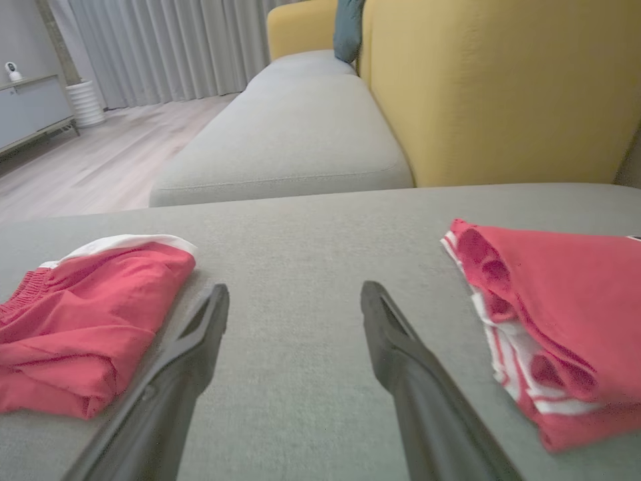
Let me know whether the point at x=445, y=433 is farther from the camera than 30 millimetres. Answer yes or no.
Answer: Yes
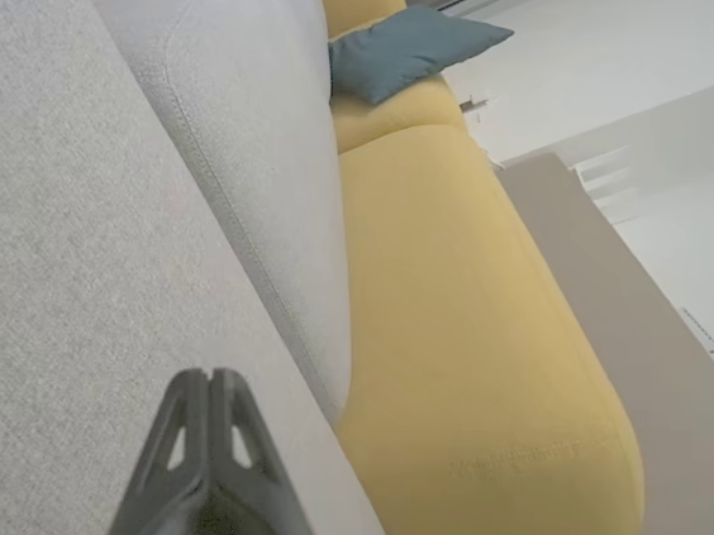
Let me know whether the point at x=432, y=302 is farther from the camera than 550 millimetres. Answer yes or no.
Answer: Yes
